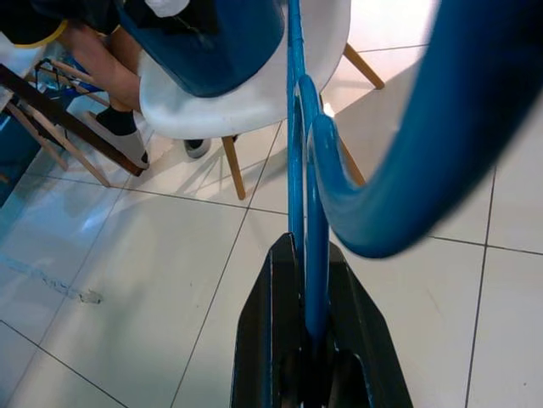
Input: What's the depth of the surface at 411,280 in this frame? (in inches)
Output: ~27.2 inches.
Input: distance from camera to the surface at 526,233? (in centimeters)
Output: ~64.9 centimeters.
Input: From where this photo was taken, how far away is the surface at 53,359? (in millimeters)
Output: ~1004 millimeters.
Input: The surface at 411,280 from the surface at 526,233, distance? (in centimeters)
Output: ~22.4 centimeters.
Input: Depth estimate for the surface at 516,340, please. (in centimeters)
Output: ~58.3 centimeters.
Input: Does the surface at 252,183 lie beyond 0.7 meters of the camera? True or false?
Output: True.
